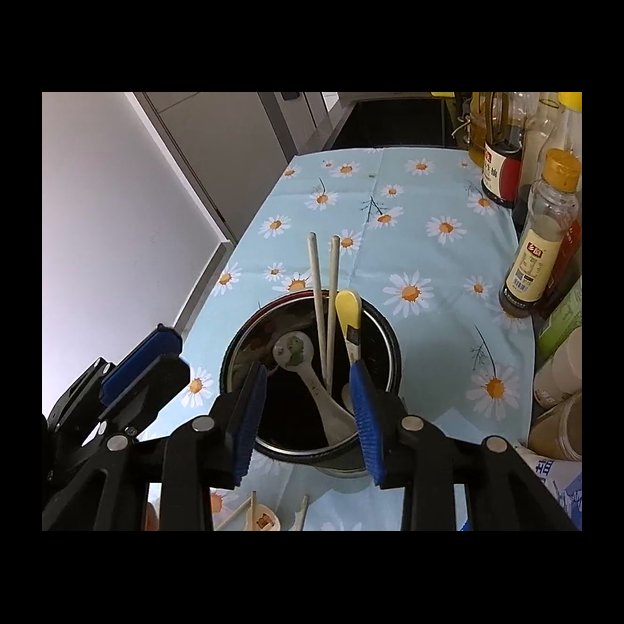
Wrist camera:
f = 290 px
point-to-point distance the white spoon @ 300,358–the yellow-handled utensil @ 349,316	6.4 centimetres
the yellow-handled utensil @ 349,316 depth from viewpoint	17.4 centimetres
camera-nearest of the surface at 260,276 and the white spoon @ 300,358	the white spoon @ 300,358
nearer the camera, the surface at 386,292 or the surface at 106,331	the surface at 386,292
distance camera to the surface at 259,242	48.7 centimetres
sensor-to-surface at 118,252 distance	121.1 centimetres
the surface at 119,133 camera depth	101.2 centimetres
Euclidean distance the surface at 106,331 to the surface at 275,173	117.9 centimetres
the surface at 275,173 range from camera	132.1 centimetres
